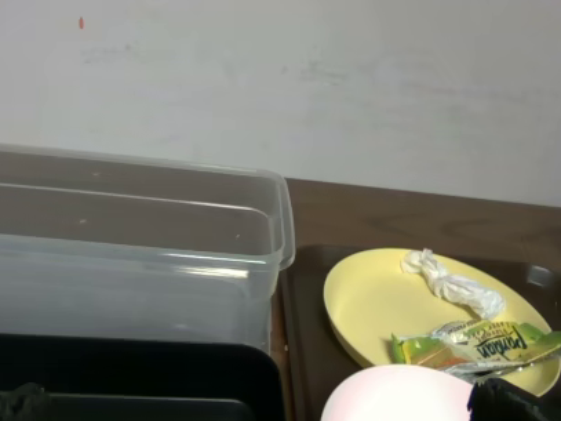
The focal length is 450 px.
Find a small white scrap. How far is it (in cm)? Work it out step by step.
Position in the image: (454, 287)
Edges: (407, 257), (498, 314)
Size in the image = √((498 - 407)² + (314 - 257)²) = 107 px
Physical size ≈ 9.3 cm
Depth = focal length · physical size / size in the image = 450 · 9.3 / 107 = 39.1 cm
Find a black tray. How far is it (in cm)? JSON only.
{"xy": [168, 409], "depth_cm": 28.2}
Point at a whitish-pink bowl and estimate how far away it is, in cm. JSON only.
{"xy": [396, 410], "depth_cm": 27.2}
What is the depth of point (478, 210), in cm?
59.7
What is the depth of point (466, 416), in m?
0.261
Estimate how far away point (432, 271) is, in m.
0.423
